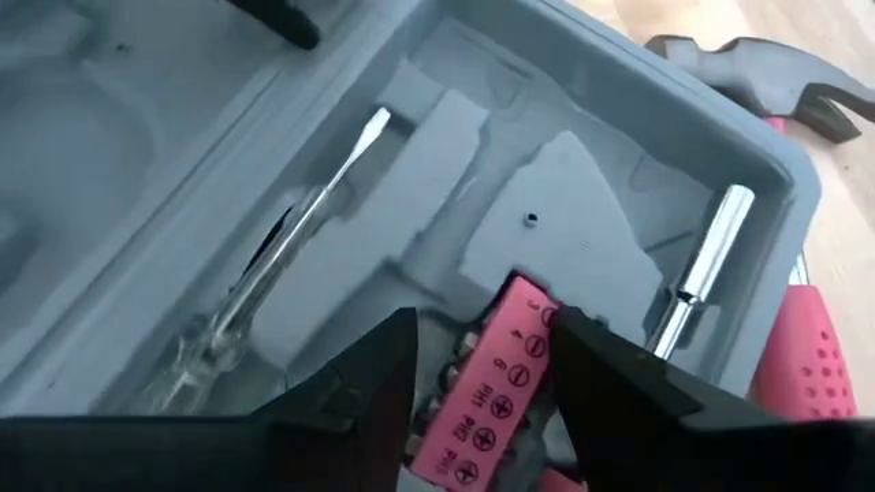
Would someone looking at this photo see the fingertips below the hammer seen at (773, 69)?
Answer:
yes
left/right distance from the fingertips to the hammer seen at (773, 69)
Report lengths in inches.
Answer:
3.7 right
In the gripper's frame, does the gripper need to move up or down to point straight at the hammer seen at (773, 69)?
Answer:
up
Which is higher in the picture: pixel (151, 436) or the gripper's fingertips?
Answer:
the gripper's fingertips
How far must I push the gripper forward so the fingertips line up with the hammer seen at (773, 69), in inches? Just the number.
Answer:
2.0
